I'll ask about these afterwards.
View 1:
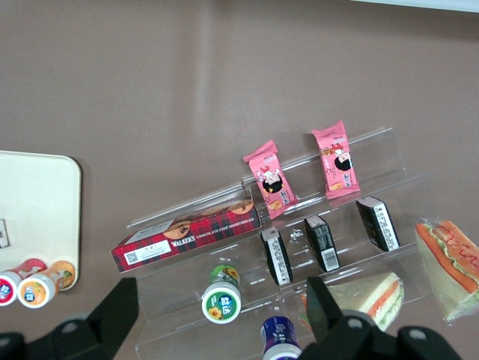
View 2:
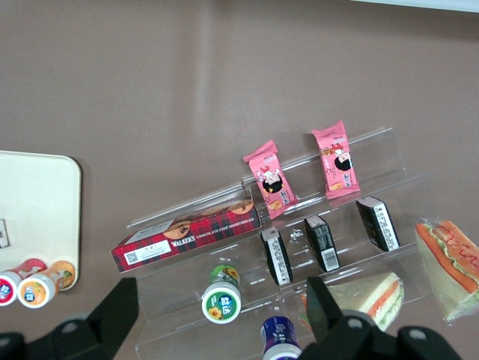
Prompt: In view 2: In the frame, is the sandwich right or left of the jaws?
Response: right

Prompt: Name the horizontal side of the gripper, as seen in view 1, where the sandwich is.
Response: right

